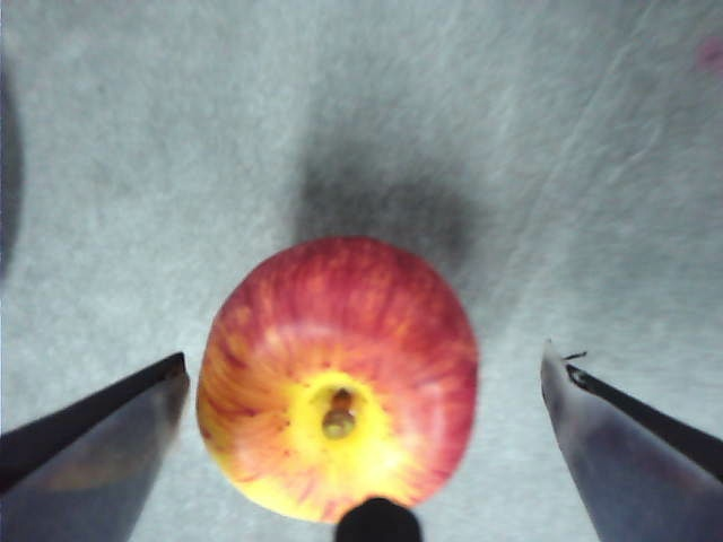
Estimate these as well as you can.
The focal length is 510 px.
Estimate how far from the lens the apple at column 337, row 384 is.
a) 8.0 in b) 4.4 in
b)

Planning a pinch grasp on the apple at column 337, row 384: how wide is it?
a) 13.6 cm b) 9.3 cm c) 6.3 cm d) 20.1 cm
c)

